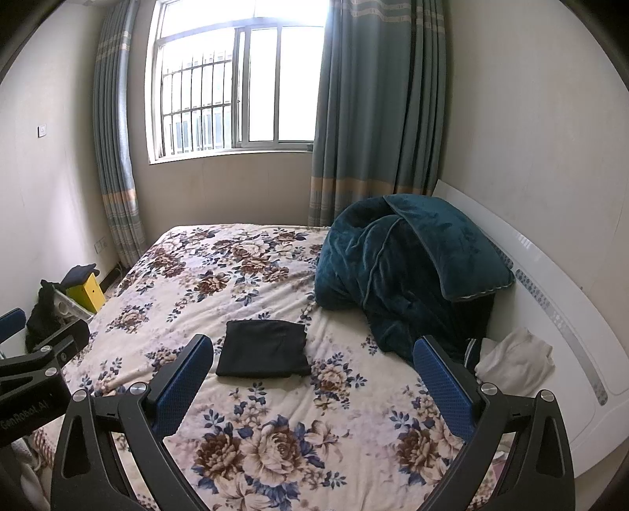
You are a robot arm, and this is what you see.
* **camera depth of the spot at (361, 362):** 0.89 m
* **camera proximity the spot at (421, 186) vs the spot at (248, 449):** the spot at (248, 449)
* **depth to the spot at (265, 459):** 0.54 m
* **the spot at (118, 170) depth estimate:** 1.44 m
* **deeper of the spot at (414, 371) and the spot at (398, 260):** the spot at (398, 260)
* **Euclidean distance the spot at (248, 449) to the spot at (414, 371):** 0.68 m
